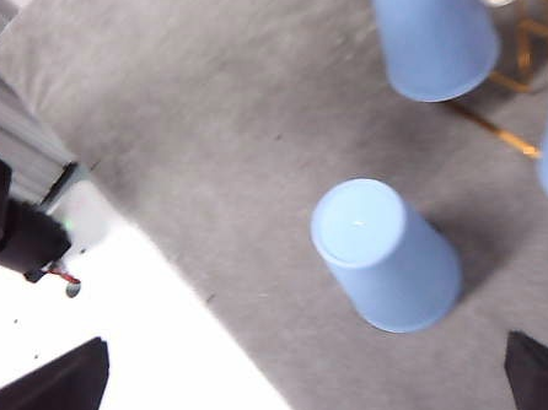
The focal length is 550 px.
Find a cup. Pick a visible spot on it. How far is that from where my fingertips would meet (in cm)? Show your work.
Where the fingertips would meet: pixel (311, 352), depth ≈ 12.3 cm
Cup: pixel (397, 269), depth ≈ 32.0 cm
Ahead = object depth - fingertip depth = 32.0 - 12.3 = 19.7 cm
Right of the fingertips ≈ 5.1 cm
Down from the fingertips ≈ 0.0 cm
Distance = √(ahead² + right² + down²) = √(19.7² + 5.1² + 0.0²) = 20.3 cm
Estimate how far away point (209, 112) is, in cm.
55.0
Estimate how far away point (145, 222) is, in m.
0.525
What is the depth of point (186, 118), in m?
0.559
